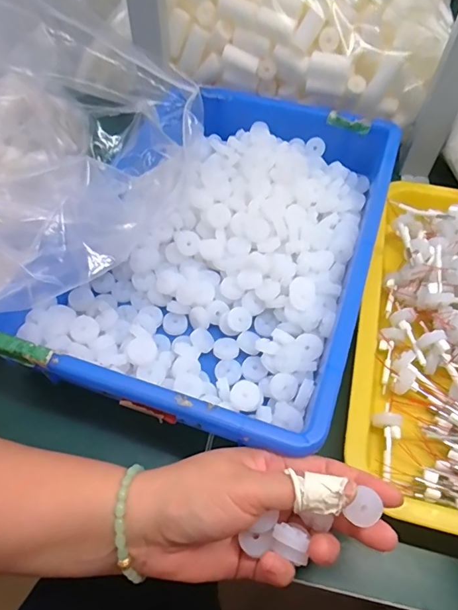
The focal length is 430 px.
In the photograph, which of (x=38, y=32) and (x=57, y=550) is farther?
(x=38, y=32)

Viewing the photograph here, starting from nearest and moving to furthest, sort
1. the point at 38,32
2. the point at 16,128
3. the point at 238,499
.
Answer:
the point at 238,499, the point at 38,32, the point at 16,128

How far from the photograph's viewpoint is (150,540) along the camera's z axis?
0.721 feet

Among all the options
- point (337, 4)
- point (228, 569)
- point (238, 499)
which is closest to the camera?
point (238, 499)

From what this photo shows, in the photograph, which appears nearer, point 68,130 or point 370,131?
point 68,130

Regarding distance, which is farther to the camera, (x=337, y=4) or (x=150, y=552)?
(x=337, y=4)

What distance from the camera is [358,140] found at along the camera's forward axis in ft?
1.542

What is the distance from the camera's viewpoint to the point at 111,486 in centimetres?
23.1

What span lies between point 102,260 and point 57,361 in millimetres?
73

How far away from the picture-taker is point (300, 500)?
0.217m

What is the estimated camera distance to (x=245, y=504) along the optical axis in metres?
0.216

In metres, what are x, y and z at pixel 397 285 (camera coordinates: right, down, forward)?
(0.148, -0.017, 0.386)

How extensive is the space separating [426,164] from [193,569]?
465 mm

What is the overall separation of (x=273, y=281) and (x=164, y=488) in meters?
0.195

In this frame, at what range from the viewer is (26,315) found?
0.322 m

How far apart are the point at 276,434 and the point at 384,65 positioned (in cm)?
39.2

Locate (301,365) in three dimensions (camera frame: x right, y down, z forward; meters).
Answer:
(0.054, 0.046, 0.320)

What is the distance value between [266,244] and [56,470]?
244 millimetres

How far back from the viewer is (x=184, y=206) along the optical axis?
40.1 centimetres

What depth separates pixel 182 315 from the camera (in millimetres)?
365

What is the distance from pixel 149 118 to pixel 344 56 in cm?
20.9

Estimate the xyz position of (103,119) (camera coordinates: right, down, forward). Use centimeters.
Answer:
(-10.8, -15.8, 38.3)

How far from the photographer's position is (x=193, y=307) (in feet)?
1.186
